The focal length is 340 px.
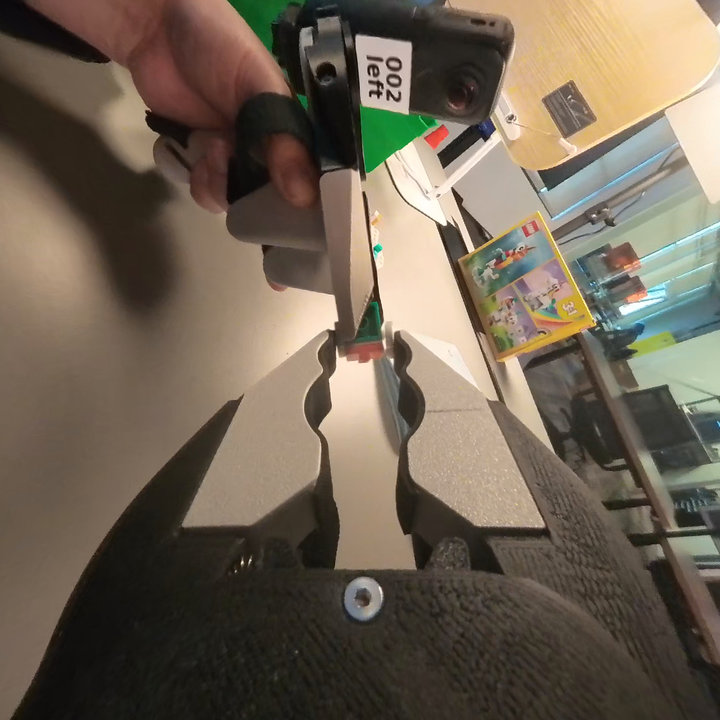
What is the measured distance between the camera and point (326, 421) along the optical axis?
231 mm

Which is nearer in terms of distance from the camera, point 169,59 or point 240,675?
point 240,675

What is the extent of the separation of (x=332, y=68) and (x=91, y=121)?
0.153 m

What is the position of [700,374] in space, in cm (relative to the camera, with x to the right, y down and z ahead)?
(481.3, 19.7, 468.5)

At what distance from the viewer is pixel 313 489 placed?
0.232ft

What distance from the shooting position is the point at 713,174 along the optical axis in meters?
0.559

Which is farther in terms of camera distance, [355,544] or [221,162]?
[355,544]

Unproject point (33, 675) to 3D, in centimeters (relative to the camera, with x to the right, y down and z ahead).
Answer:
(-10.0, 9.6, 10.4)

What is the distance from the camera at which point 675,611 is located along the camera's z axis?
1703 mm

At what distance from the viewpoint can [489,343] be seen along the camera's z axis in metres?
0.552

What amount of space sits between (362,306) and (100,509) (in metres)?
0.128

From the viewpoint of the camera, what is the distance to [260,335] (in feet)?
0.721

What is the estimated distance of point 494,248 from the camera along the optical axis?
55.5 cm

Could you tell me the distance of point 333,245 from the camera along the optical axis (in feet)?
0.435

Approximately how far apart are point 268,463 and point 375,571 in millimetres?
35

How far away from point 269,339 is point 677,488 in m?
6.485

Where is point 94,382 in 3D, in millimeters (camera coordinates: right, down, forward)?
(-113, 9, 146)

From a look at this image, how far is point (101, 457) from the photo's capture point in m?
0.137

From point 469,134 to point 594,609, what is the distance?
212.0cm

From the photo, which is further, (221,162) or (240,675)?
(221,162)

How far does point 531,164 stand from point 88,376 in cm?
54.1

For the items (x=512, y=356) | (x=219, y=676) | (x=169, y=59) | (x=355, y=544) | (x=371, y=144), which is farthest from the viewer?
(x=512, y=356)

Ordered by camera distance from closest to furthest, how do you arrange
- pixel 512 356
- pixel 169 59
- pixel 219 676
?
pixel 219 676 < pixel 169 59 < pixel 512 356
